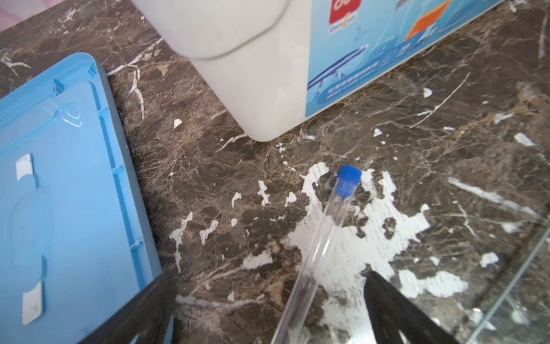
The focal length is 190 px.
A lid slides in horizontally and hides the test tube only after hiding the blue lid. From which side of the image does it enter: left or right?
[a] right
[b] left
b
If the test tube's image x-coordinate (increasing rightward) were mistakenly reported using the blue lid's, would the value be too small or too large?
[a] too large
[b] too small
b
